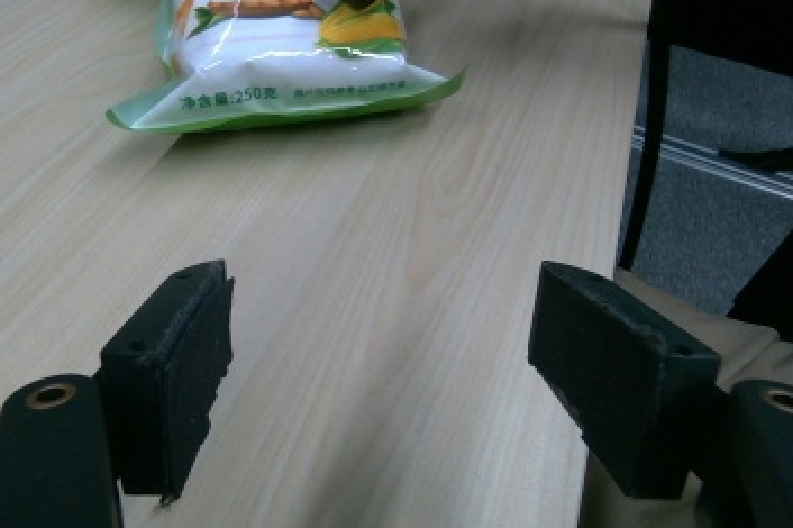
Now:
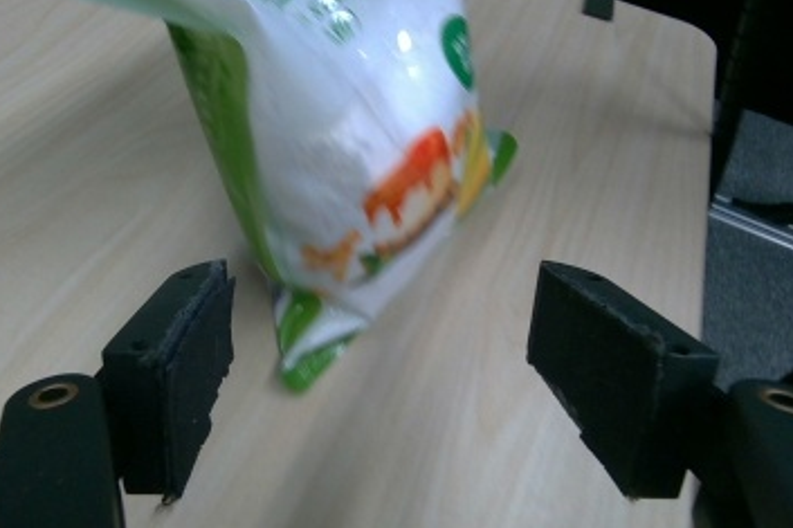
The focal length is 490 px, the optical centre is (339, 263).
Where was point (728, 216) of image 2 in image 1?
[714, 167]
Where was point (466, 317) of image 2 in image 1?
[399, 195]
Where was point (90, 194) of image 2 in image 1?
[48, 110]
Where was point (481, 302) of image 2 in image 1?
[414, 182]
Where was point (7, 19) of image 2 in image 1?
out of view
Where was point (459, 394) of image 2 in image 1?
[390, 256]
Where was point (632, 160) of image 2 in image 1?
[566, 61]
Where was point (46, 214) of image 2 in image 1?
[6, 128]
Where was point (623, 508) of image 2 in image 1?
hidden
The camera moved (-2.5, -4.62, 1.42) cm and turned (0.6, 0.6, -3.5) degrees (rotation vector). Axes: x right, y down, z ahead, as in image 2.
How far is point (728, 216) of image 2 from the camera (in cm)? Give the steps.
In image 1: (714, 167)
Lens distortion: small
With the camera's turn undone = (714, 167) rotated by (-0.6, -0.6, 3.5) degrees = (710, 196)
Parallax in y = 196 - 216 = -20 px
Pixels from centre = 196 - 263 = -67 px
Depth = (focal length * move down - pixels from centre * move ahead) / parallax = (490 * (-4.62) - (-67) * 1.42) / (-20) = (-2263.8 - (-95.14)) / (-20) = -2168.66 / (-20) = 108.4 cm
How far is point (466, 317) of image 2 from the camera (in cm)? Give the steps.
In image 1: (399, 195)
Lens distortion: small
With the camera's turn undone = (399, 195) rotated by (-0.6, -0.6, 3.5) degrees = (398, 204)
Parallax in y = 204 - 317 = -113 px
Pixels from centre = 204 - 263 = -59 px
Depth = (focal length * move down - pixels from centre * move ahead) / parallax = (490 * (-4.62) - (-59) * 1.42) / (-113) = (-2263.8 - (-83.78)) / (-113) = -2180.02 / (-113) = 19.3 cm
